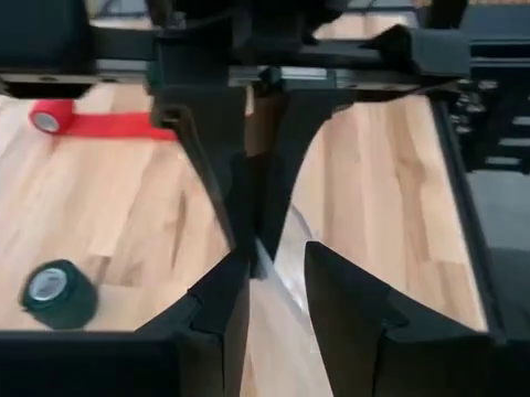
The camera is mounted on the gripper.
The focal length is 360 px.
1. fingertips—the dark green roll distance? Roughly is fine. Tell me briefly.
The dark green roll sits 10 inches from the gripper's fingertips.
